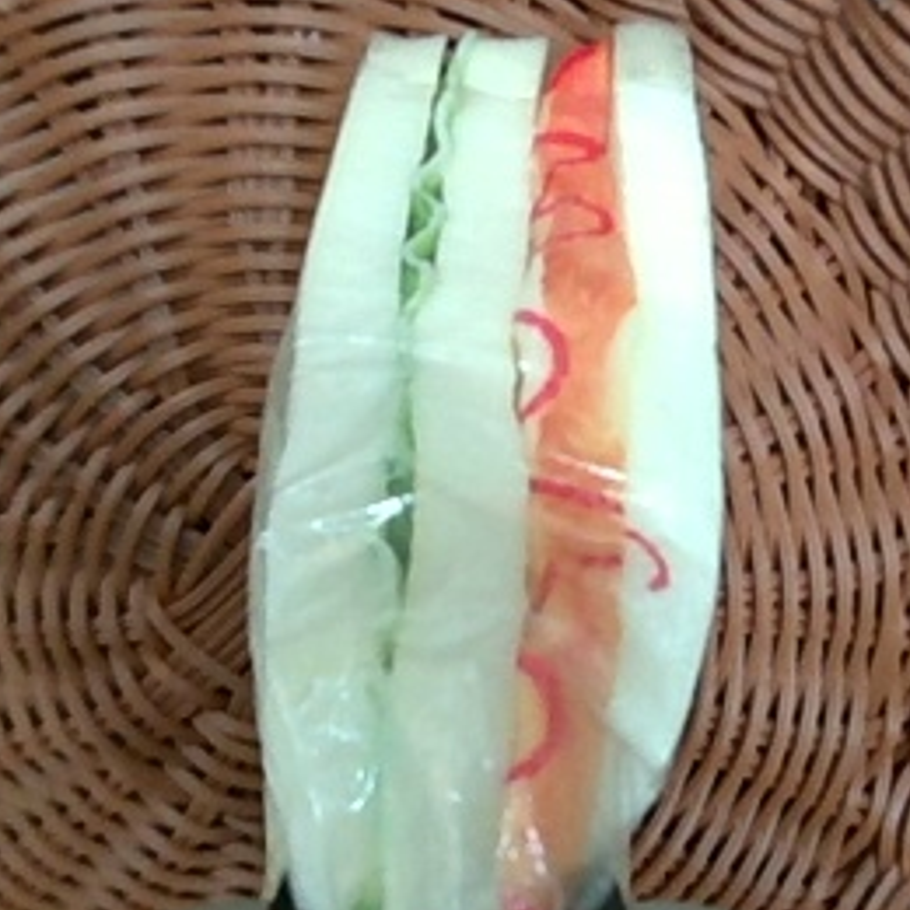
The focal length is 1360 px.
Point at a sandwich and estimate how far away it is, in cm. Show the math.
Position in the image: (491, 607)
Edges: (250, 628), (708, 628)
Apparent size = 708 - 250 = 458 px
Actual size ≈ 4.9 cm
Depth = focal length · actual size / apparent size = 1360 · 4.9 / 458 = 14.6 cm
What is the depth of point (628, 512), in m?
0.150
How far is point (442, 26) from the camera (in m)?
0.221
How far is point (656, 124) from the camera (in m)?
0.170
